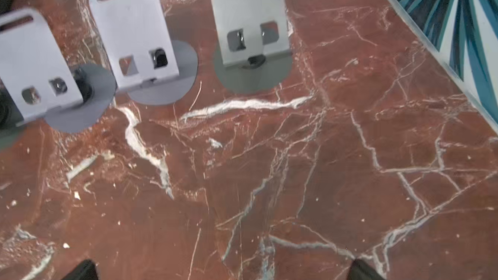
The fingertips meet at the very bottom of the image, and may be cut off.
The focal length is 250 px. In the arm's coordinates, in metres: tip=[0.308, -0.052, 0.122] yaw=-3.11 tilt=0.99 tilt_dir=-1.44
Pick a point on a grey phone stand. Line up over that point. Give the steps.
Grey phone stand: pixel (252, 55)
Going straight down, the gripper lands at: (240, 277)
Error right in the picture ≈ 0.018 m
Error up in the picture ≈ 0.159 m
Picture right, in the arm's axes = (cos(yaw), sin(yaw)) = (cos(-3.11), sin(-3.11)) = (-1.000, -0.032)
Picture up, in the arm's axes = (-sin(yaw), cos(yaw)) = (0.032, -1.000)
Move = error right × picture right + error up × picture up = 0.018 × (-1.000, -0.032) + 0.159 × (0.032, -1.000) = (-0.013, -0.160) m
Goal = tip + move = (0.308, -0.052) + (-0.013, -0.160) = (0.295, -0.212) m
Length of the move = √((-0.013)² + (-0.160)²) = 0.161 m
Lined up before moving (within 0.02 m)? 0.161 ≥ 0.02, so no
